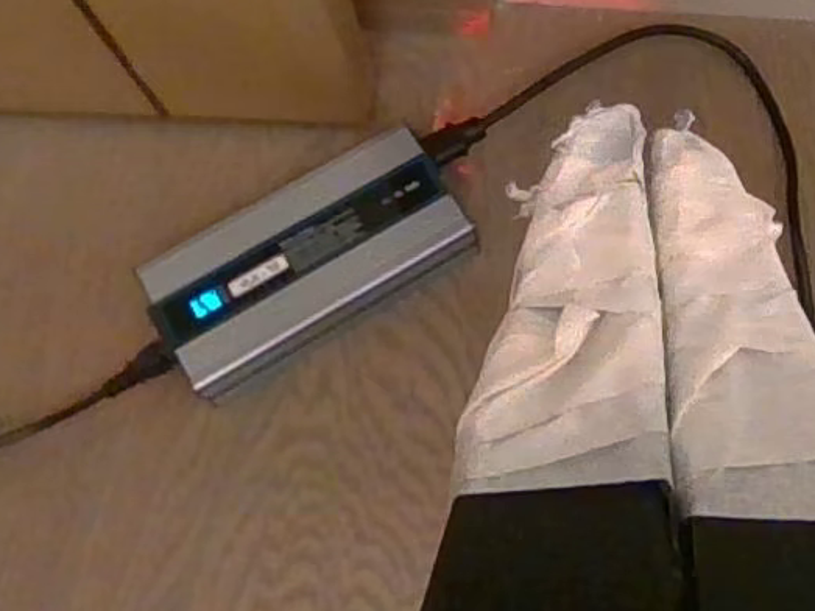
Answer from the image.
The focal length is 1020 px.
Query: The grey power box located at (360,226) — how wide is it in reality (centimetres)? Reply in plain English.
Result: The physical width of the grey power box located at (360,226) comes out to 10.4 cm.
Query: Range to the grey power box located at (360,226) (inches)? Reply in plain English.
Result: The range from the camera to the grey power box located at (360,226) is 28.1 in.
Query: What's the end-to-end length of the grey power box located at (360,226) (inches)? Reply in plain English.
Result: Lengthwise, the grey power box located at (360,226) comes in at around 8.5 in.
